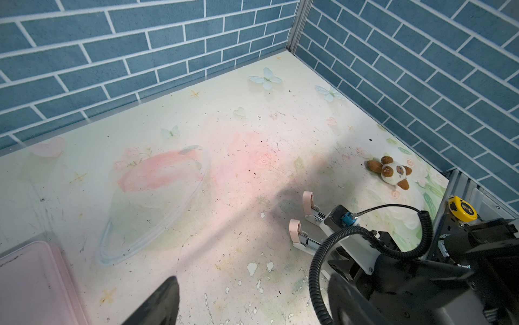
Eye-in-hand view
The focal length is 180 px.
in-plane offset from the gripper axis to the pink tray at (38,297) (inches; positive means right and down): (-11.5, 6.2)
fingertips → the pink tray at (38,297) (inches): 13.6
